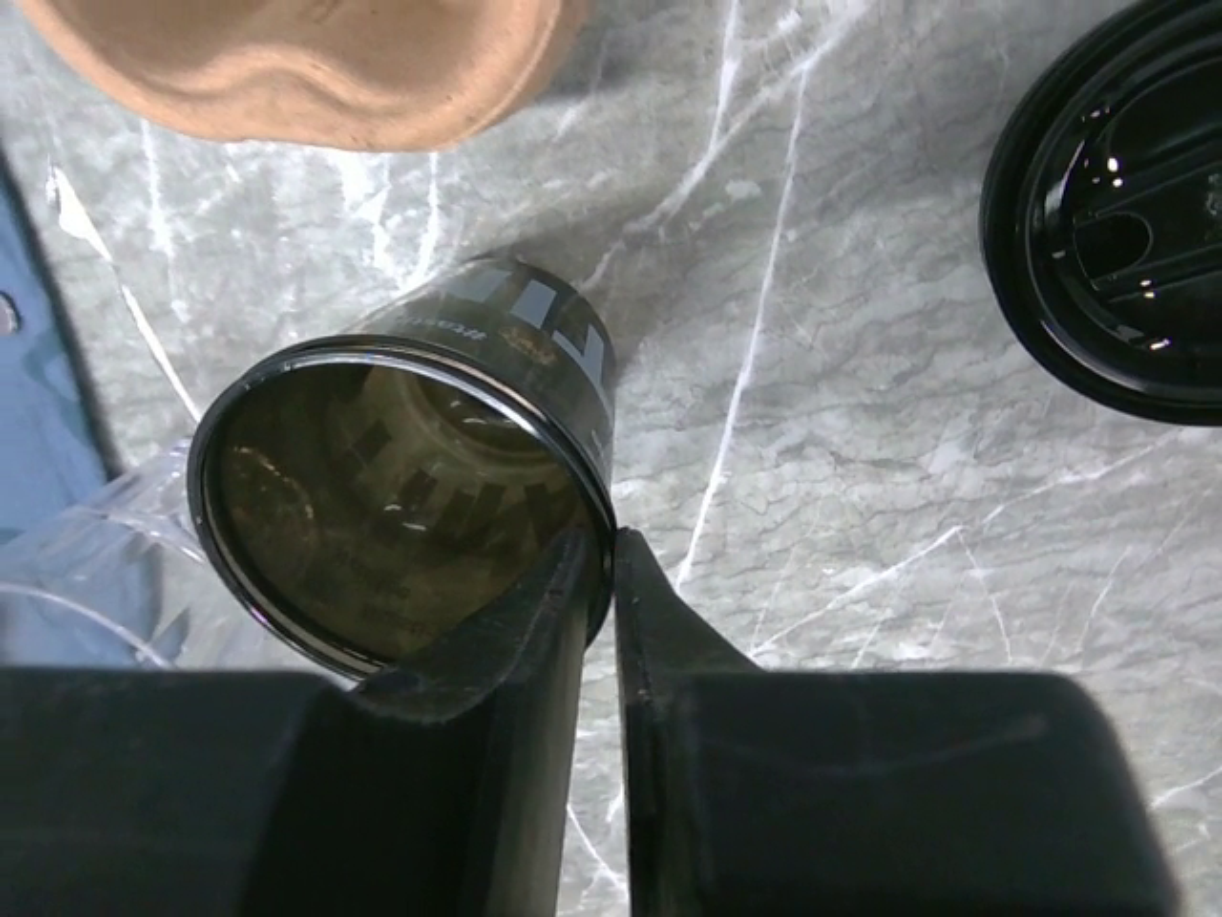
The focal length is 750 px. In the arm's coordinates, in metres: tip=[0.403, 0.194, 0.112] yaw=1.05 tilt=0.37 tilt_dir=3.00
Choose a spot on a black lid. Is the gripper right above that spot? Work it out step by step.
Black lid: pixel (1127, 230)
Going straight down, the gripper lands at: (598, 546)
Offset right in the picture: about 0.110 m
Offset up in the picture: about 0.049 m
Picture right, in the arm's axes = (cos(yaw), sin(yaw)) = (cos(1.05), sin(1.05)) = (0.498, 0.867)
Picture up, in the arm's axes = (-sin(yaw), cos(yaw)) = (-0.867, 0.498)
Move = offset right * picture right + offset up * picture up = 0.110 * (0.498, 0.867) + 0.049 * (-0.867, 0.498) = (0.012, 0.120) m
Target = tip + move = (0.403, 0.194) + (0.012, 0.120) = (0.415, 0.314) m
Length of the move = sqrt(0.012^2 + 0.120^2) = 0.121 m
Lined up (within 0.02 m)? 0.121 >= 0.02, so no
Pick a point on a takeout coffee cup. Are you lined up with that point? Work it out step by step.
Takeout coffee cup: pixel (411, 478)
Going straight down, the gripper lands at: (598, 546)
Offset right in the picture: about -0.061 m
Offset up in the picture: about -0.019 m (as if seen from straight overhead; perspective puts the point's pixel above the landing spot)
Picture right, in the arm's axes = (cos(yaw), sin(yaw)) = (cos(1.05), sin(1.05)) = (0.498, 0.867)
Picture up, in the arm's axes = (-sin(yaw), cos(yaw)) = (-0.867, 0.498)
Move = offset right * picture right + offset up * picture up = -0.061 * (0.498, 0.867) + (-0.019) * (-0.867, 0.498) = (-0.014, -0.062) m
Target = tip + move = (0.403, 0.194) + (-0.014, -0.062) = (0.389, 0.132) m
Length of the move = sqrt((-0.014)^2 + (-0.062)^2) = 0.064 m
Lined up (within 0.02 m)? 0.064 >= 0.02, so no
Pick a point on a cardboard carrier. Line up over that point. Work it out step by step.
Cardboard carrier: pixel (306, 67)
Going straight down, the gripper lands at: (598, 546)
Offset right in the picture: about -0.057 m
Offset up in the picture: about 0.084 m
Picture right, in the arm's axes = (cos(yaw), sin(yaw)) = (cos(1.05), sin(1.05)) = (0.498, 0.867)
Picture up, in the arm's axes = (-sin(yaw), cos(yaw)) = (-0.867, 0.498)
Move = offset right * picture right + offset up * picture up = -0.057 * (0.498, 0.867) + 0.084 * (-0.867, 0.498) = (-0.101, -0.008) m
Target = tip + move = (0.403, 0.194) + (-0.101, -0.008) = (0.302, 0.186) m
Length of the move = sqrt((-0.101)^2 + (-0.008)^2) = 0.101 m
Lined up already (within 0.02 m)? 0.101 >= 0.02, so no
